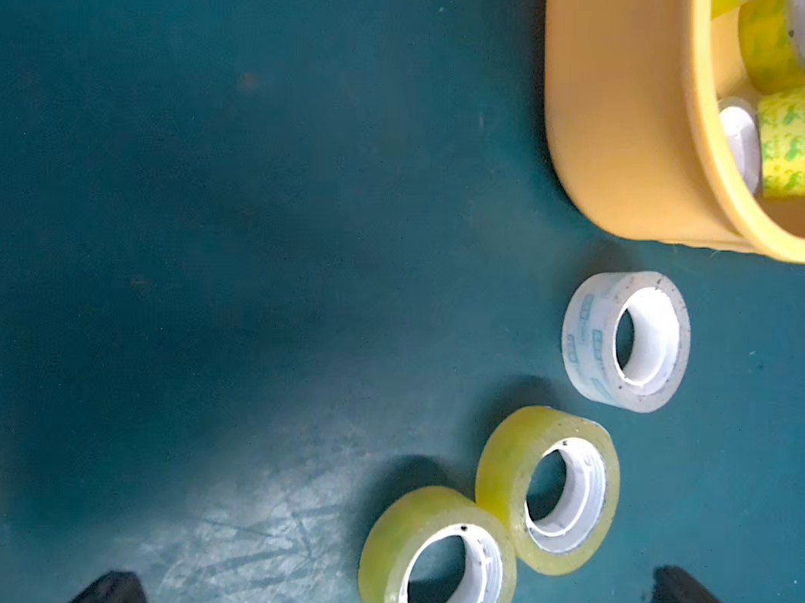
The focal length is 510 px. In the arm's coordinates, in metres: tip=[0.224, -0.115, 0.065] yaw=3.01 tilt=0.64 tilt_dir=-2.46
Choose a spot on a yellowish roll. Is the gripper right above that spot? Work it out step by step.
Yellowish roll: at (556, 542)
Going straight down, the gripper lands at: (311, 471)
Error right in the image ≈ 0.077 m
Error up in the image ≈ -0.030 m
Image right, in the arm's axes = (cos(yaw), sin(yaw)) = (cos(3.01), sin(3.01)) = (-0.991, 0.131)
Image up, in the arm's axes = (-sin(yaw), cos(yaw)) = (-0.131, -0.991)
Move = error right * image right + error up * image up = 0.077 * (-0.991, 0.131) + (-0.030) * (-0.131, -0.991) = (-0.072, 0.040) m
New position = tip + move = (0.224, -0.115) + (-0.072, 0.040) = (0.152, -0.075) m
Distance to move = sqrt((-0.072)^2 + 0.040^2) = 0.082 m
Lined up (within 0.02 m)? 0.082 >= 0.02, so no
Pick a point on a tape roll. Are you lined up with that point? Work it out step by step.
Tape roll: at (643, 297)
Going straight down, the gripper lands at: (311, 471)
Error right in the image ≈ 0.118 m
Error up in the image ≈ 0.042 m
Image right, in the arm's axes = (cos(yaw), sin(yaw)) = (cos(3.01), sin(3.01)) = (-0.991, 0.131)
Image up, in the arm's axes = (-sin(yaw), cos(yaw)) = (-0.131, -0.991)
Move = error right * image right + error up * image up = 0.118 * (-0.991, 0.131) + 0.042 * (-0.131, -0.991) = (-0.122, -0.026) m
New position = tip + move = (0.224, -0.115) + (-0.122, -0.026) = (0.102, -0.141) m
Distance to move = sqrt((-0.122)^2 + (-0.026)^2) = 0.125 m
Lined up (within 0.02 m)? 0.125 >= 0.02, so no
